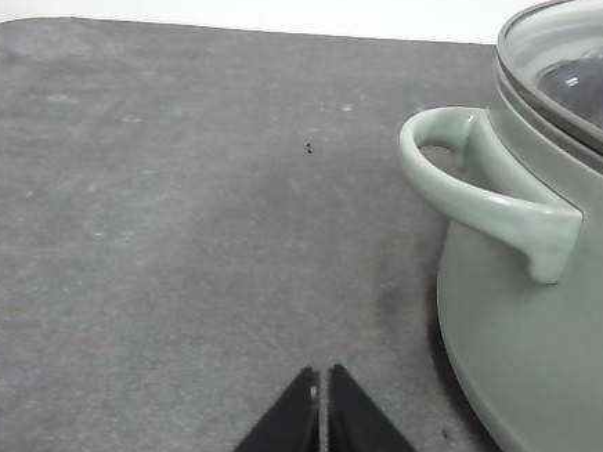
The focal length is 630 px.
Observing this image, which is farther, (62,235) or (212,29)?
(212,29)

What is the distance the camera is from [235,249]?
1.214ft

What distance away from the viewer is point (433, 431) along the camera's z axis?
0.26 meters

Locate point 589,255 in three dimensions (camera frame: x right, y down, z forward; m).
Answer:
(0.079, 0.008, 0.168)

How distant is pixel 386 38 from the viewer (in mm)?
721

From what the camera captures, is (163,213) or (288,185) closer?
(163,213)

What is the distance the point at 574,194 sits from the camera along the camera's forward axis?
168mm

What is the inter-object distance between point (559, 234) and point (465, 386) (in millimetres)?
103

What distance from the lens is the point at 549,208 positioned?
0.17 meters

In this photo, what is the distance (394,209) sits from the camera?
1.351 ft

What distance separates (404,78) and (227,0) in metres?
0.23

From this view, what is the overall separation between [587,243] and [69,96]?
0.49 m

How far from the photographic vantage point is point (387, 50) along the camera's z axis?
27.47 inches

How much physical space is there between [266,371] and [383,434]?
200 millimetres

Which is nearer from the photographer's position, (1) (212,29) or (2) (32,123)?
(2) (32,123)

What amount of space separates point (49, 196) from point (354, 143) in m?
0.22

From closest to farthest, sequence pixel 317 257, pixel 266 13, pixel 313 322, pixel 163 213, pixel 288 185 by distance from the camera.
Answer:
pixel 313 322 < pixel 317 257 < pixel 163 213 < pixel 288 185 < pixel 266 13

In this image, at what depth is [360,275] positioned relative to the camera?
13.85 inches

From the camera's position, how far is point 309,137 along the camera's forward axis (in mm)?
500

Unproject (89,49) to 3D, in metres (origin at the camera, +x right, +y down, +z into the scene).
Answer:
(-0.217, -0.182, 0.662)

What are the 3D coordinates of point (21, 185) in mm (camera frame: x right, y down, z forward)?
(-183, -26, 423)

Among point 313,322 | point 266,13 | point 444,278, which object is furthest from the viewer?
point 266,13

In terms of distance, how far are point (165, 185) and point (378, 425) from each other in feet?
1.15
